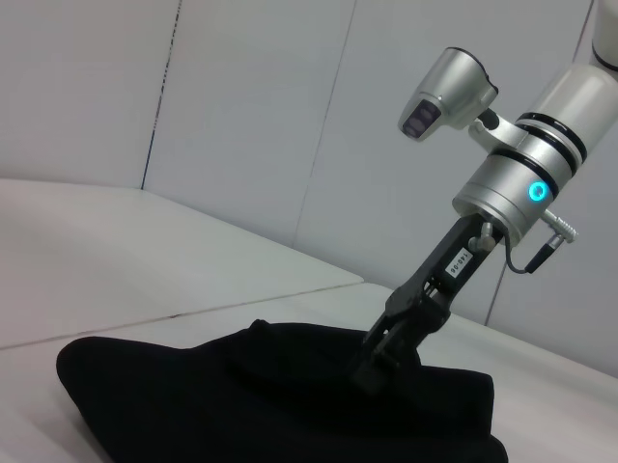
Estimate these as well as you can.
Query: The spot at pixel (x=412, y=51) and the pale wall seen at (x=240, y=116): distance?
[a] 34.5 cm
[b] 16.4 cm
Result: a
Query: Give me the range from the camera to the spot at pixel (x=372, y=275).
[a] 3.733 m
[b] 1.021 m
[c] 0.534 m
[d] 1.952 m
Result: b
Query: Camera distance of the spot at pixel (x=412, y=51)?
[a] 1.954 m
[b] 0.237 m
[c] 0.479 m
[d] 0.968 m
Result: d
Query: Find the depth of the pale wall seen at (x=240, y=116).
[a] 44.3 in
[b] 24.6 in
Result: a
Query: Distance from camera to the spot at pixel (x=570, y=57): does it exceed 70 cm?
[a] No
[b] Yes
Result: b
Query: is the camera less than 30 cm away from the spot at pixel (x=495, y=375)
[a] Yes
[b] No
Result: b
